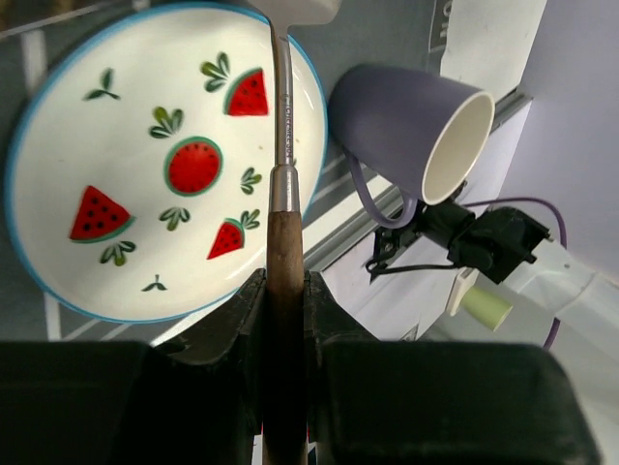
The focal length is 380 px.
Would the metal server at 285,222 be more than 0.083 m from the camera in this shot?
Yes
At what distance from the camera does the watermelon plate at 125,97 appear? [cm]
18.6
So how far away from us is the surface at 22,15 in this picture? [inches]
5.7
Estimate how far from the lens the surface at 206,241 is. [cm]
27.8
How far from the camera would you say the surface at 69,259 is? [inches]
8.2
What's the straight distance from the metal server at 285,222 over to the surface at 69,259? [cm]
15.4
